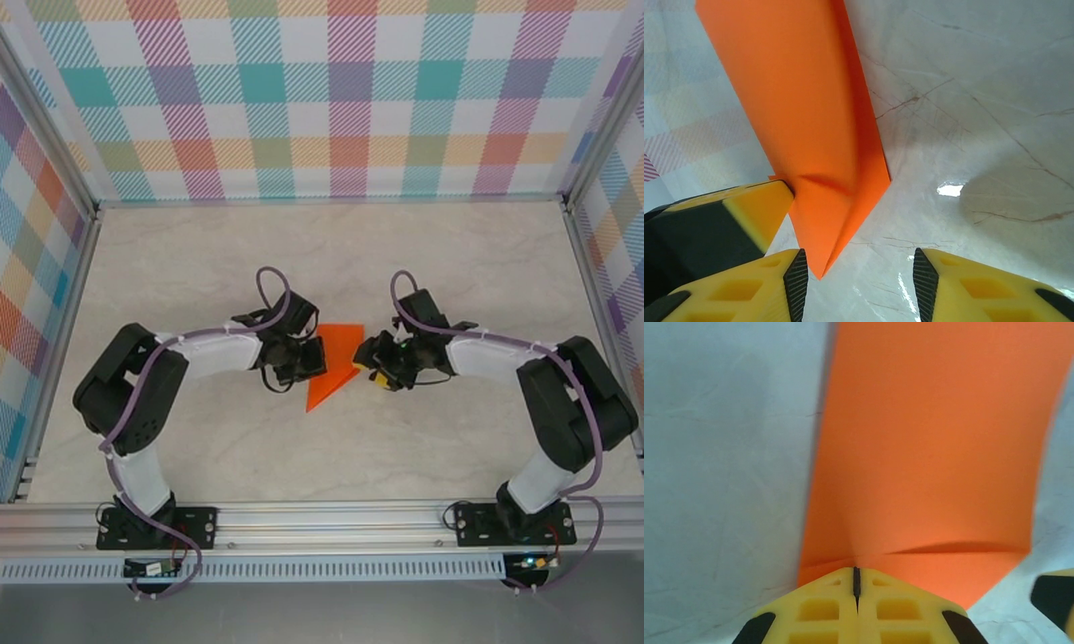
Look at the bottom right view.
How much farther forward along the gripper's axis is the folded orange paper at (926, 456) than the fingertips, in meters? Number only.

0.026

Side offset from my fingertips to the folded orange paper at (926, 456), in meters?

right 0.026

